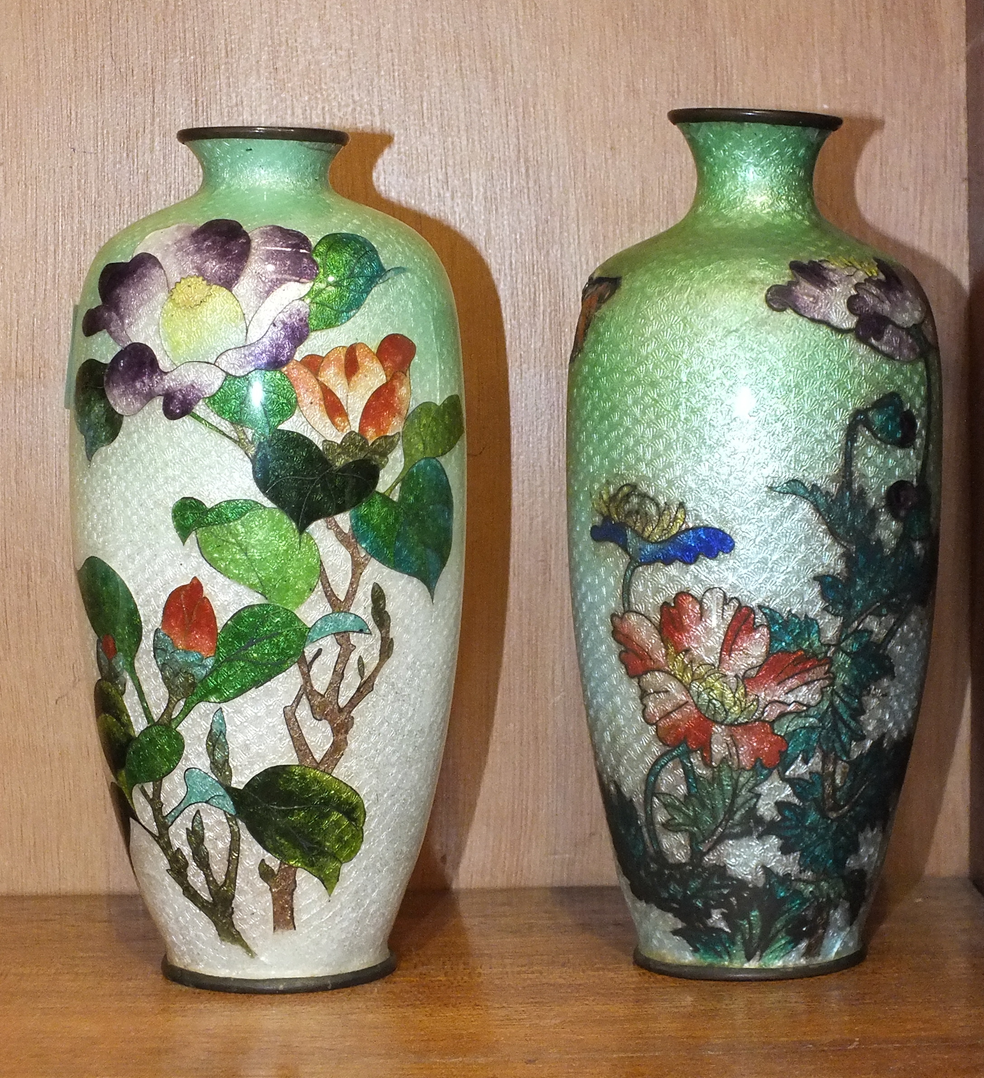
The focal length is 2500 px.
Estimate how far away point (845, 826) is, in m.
0.546
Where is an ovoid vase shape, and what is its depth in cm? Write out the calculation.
Location: (749, 556)
Opposite edges: (749, 977), (755, 116)
Size in the image = √((755 - 749)² + (977 - 116)²) = 861 px
True size ≈ 18.5 cm
Depth = focal length · true size / size in the image = 2500 · 18.5 / 861 = 53.7 cm
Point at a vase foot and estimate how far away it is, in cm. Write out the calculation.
Location: (279, 982)
Opposite edges: (165, 975), (395, 967)
Size in the image = √((395 - 165)² + (975 - 967)²) = 230 px
True size ≈ 5.0 cm
Depth = focal length · true size / size in the image = 2500 · 5.0 / 230 = 54.3 cm
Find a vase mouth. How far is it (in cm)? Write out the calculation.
Location: (264, 134)
Opposite edges: (178, 131), (346, 136)
Size in the image = √((346 - 178)² + (136 - 131)²) = 168 px
True size ≈ 3.7 cm
Depth = focal length · true size / size in the image = 2500 · 3.7 / 168 = 55.1 cm
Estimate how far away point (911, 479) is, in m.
0.540
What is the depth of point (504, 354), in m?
0.621
